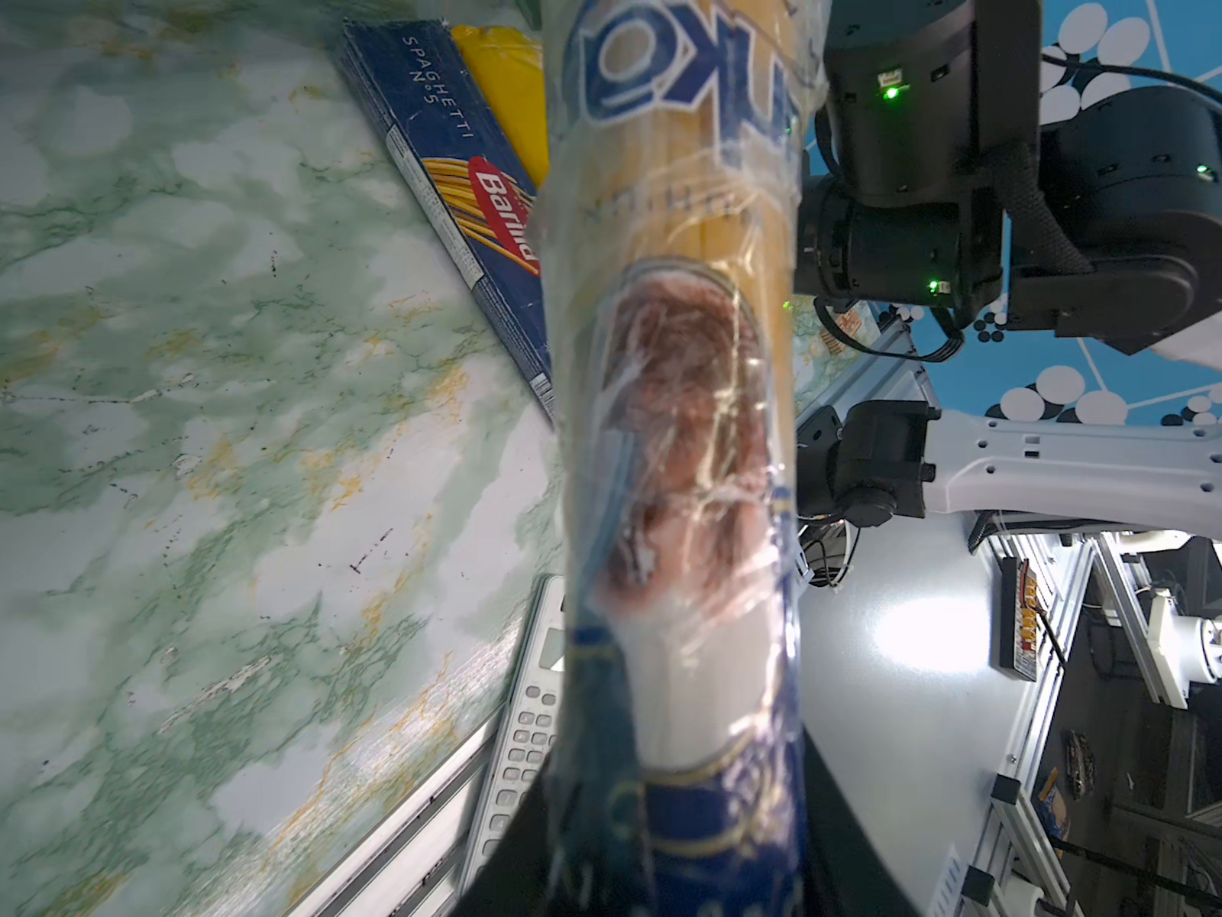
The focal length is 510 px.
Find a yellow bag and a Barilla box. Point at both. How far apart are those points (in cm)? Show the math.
Yellow bag: at (503, 55), depth ≈ 37.1 cm
Barilla box: at (421, 97), depth ≈ 32.2 cm
Offset in the image plane ≈ 6.7 cm
Depth offset = 37.1 - 32.2 = 4.9 cm
Total distance = √(offset in the image plane² + depth offset²) = √(6.7² + 4.9²) = 8.3 cm
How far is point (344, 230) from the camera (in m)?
0.318
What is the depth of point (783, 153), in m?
0.075
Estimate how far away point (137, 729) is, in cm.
23.3
